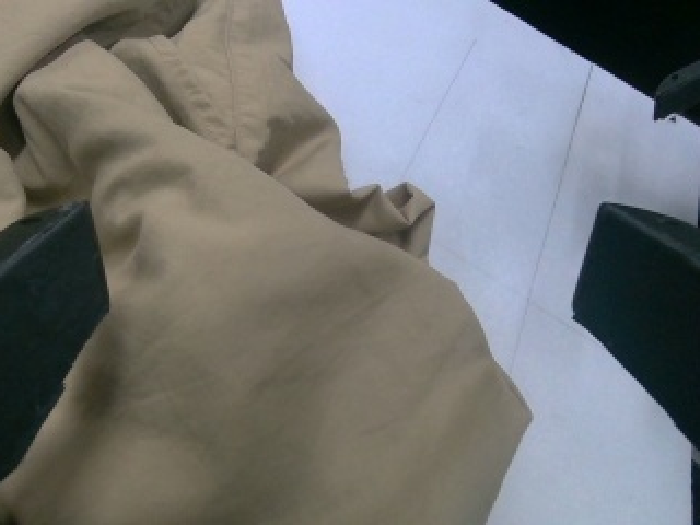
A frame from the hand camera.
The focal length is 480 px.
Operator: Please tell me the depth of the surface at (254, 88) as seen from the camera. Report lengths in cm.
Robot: Depth: 16.5 cm.
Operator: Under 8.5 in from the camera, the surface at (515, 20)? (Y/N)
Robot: N
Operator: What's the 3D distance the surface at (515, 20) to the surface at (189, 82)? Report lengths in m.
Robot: About 0.328 m.
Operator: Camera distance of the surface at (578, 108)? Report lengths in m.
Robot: It's 0.366 m away.
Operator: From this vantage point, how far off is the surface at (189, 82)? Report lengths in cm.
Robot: The surface at (189, 82) sits about 15.6 cm away.
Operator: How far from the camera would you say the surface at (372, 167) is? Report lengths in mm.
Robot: Looks like 269 mm.
